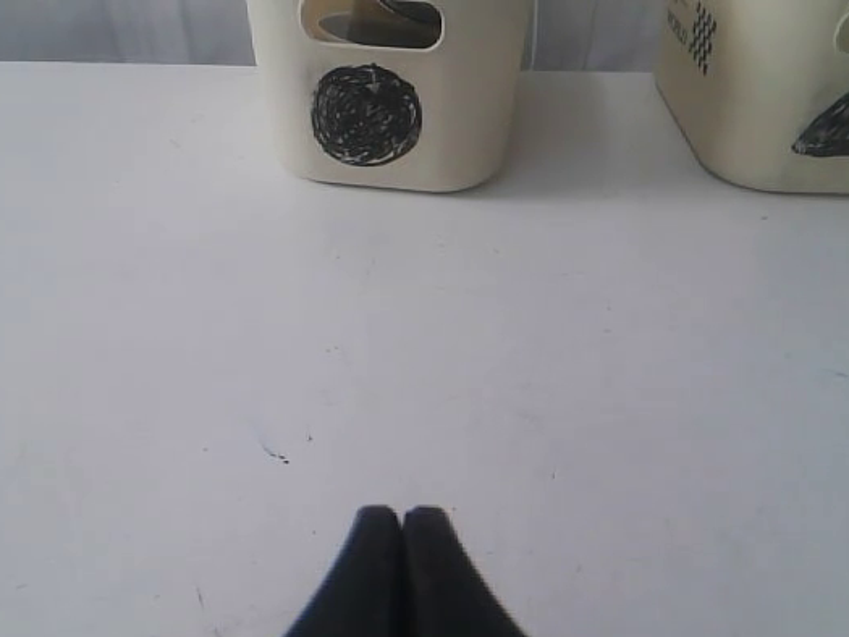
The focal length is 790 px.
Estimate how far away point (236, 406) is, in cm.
35.1
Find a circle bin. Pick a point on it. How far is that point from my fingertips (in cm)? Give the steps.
Where the fingertips would meet: pixel (401, 564), depth: about 12.0 cm
Circle bin: pixel (390, 92), depth: about 45.2 cm
Ahead = object depth - fingertip depth = 45.2 - 12.0 = 33.2 cm
Right of the fingertips: about -0.1 cm
Down from the fingertips: about -17.9 cm
Distance = sqrt(ahead^2 + right^2 + down^2) = sqrt(33.2^2 + (-0.1)^2 + (-17.9)^2) = 37.7 cm
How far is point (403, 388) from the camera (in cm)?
36.3
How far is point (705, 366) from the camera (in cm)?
38.1
